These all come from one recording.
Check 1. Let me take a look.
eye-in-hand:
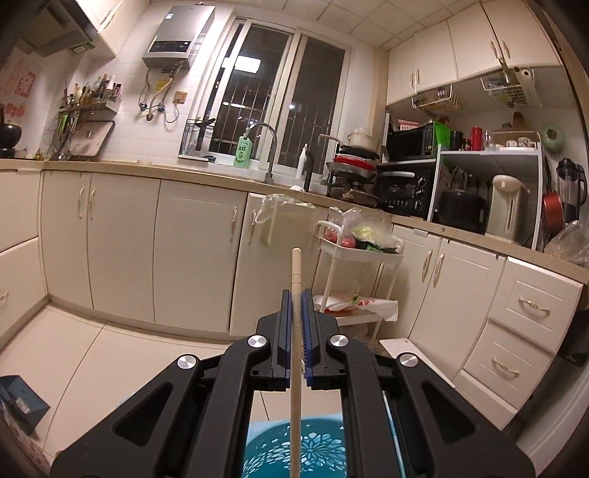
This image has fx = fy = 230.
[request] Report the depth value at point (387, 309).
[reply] 33.3 in
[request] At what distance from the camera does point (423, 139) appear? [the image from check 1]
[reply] 45.6 in
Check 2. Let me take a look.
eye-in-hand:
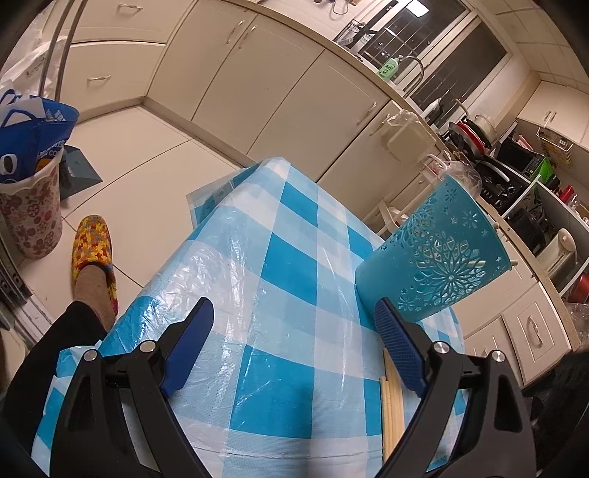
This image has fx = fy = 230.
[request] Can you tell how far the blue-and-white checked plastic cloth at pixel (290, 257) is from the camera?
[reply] 8.2 in
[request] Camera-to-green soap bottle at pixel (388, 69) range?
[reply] 44.0 in
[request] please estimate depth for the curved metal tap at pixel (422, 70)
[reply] 37.8 in
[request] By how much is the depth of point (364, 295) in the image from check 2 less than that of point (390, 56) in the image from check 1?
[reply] 44.3 in
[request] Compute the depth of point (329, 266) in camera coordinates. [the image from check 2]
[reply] 9.4 in
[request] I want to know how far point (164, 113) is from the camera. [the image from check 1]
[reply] 44.8 in
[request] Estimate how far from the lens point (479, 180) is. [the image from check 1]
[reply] 41.6 in
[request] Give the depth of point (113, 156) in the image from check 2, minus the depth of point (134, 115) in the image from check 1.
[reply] -16.6 in
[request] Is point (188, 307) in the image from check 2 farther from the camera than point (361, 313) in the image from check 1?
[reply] No
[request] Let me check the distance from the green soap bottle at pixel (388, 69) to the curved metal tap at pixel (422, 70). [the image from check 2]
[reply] 9.8 in
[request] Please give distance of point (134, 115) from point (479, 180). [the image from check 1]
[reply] 90.7 in
